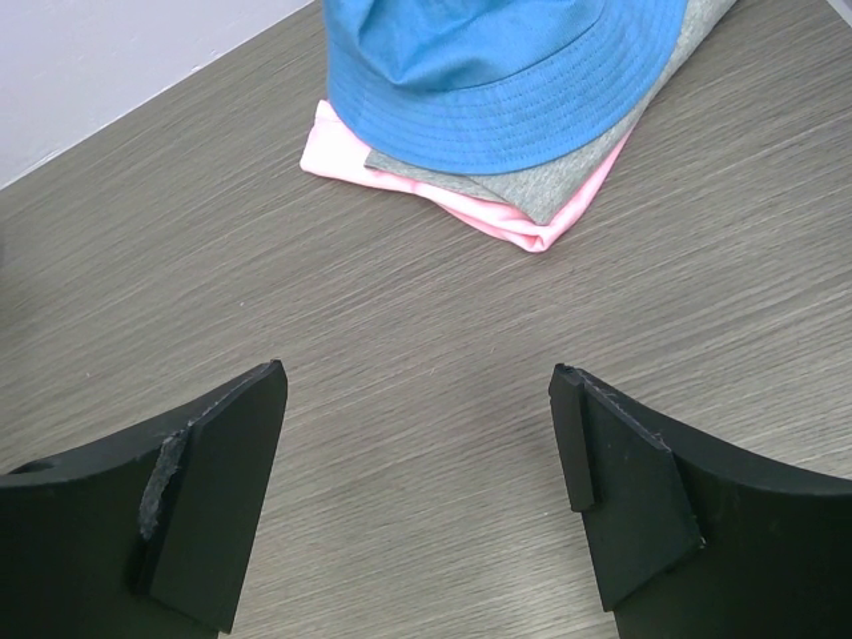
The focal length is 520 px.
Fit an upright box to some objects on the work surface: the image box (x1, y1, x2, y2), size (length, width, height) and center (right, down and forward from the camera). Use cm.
1. pink folded cloth: [301, 101, 630, 253], [22.4, 7.5, 1.9], [0.7, -9.9, 35.1] cm

